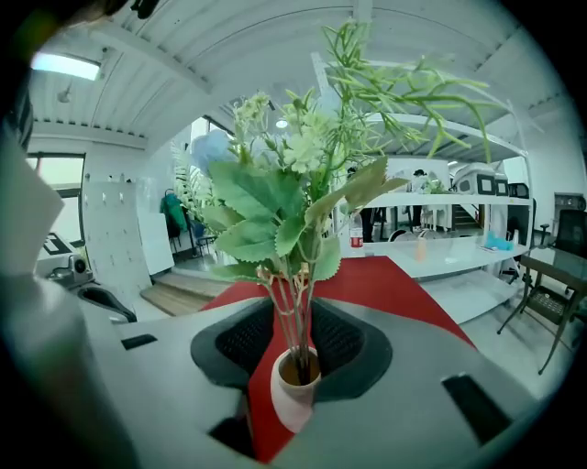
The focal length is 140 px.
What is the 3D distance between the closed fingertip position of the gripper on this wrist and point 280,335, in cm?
19.5

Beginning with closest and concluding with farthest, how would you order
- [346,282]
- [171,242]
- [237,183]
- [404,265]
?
[237,183], [346,282], [404,265], [171,242]

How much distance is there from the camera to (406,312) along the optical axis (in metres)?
0.223

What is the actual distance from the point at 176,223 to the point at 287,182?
10.816 ft

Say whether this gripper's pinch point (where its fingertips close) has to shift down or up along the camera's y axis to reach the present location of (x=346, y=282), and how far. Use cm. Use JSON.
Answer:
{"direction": "down", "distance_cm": 10.8}

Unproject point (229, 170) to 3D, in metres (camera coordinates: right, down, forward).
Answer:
(-0.045, -0.042, 0.089)

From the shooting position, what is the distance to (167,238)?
78.80 inches

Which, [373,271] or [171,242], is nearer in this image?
[373,271]

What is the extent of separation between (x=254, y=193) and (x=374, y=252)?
0.997 metres

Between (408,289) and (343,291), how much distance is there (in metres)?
0.186

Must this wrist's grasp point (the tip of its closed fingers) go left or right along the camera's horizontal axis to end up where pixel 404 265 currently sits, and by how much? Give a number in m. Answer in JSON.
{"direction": "right", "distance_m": 0.630}

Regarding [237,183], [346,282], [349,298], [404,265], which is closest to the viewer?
[237,183]

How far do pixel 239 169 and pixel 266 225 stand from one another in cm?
4.4

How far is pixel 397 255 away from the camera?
0.774 meters

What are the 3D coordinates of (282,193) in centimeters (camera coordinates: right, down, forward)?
(-0.8, -2.6, 9.5)

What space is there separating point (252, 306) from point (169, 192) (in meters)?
3.425

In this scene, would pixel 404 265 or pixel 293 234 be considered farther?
pixel 404 265

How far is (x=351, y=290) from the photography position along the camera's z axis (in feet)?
1.152

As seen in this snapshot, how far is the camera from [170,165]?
7.487ft

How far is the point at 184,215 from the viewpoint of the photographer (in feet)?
8.155

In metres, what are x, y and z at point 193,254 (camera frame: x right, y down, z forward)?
(-2.218, 0.523, 2.675)

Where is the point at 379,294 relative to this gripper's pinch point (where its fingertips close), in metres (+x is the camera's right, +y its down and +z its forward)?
(0.234, 0.115, 0.205)

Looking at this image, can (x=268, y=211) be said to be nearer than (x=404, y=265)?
Yes

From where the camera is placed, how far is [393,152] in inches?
37.58

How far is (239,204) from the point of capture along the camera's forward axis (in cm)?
9.4

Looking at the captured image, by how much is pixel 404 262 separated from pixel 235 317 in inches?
35.74

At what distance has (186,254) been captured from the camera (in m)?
2.573
